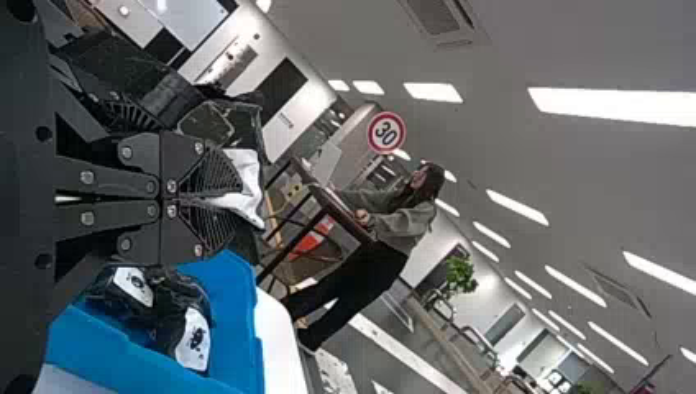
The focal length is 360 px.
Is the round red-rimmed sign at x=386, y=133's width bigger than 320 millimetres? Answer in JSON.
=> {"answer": true}
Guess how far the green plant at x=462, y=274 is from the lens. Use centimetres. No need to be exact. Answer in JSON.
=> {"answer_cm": 662}
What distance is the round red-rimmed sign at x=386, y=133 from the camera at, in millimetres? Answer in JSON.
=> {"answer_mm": 4049}
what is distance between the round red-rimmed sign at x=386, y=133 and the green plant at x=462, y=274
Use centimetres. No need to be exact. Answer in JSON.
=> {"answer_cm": 376}
